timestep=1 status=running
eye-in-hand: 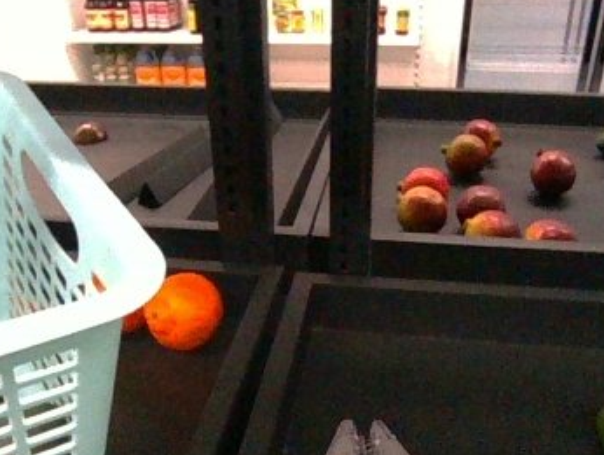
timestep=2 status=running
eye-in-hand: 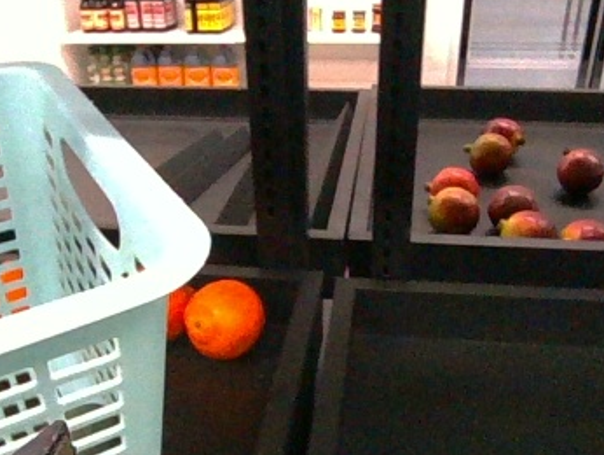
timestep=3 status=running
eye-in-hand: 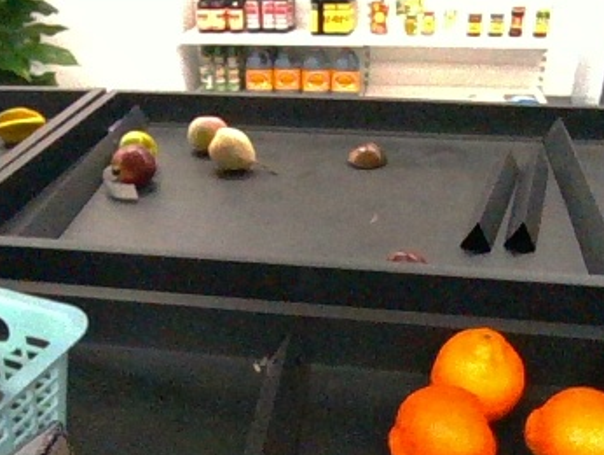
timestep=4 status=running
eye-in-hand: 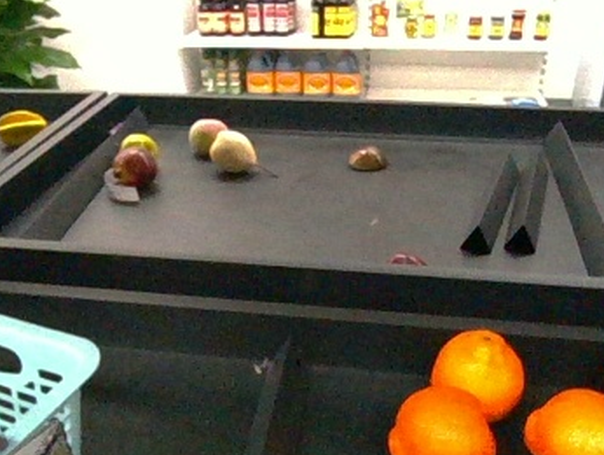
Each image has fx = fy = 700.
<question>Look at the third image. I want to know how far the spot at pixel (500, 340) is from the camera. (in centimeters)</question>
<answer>69.1</answer>
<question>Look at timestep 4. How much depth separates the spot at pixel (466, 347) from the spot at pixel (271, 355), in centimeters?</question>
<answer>10.4</answer>
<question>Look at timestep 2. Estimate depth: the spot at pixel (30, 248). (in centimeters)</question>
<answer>48.5</answer>
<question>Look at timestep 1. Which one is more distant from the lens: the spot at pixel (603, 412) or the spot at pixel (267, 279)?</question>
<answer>spot at pixel (267, 279)</answer>
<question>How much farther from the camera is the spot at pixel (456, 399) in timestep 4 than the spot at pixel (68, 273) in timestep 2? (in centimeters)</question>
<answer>18.5</answer>
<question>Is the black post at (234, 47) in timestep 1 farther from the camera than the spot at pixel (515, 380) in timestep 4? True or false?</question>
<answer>True.</answer>
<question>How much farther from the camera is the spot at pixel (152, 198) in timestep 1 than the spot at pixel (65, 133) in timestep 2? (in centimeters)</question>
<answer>81.1</answer>
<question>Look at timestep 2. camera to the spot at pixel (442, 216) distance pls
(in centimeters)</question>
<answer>105.4</answer>
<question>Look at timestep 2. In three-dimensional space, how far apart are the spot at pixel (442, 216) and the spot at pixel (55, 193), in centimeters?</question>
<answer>71.7</answer>
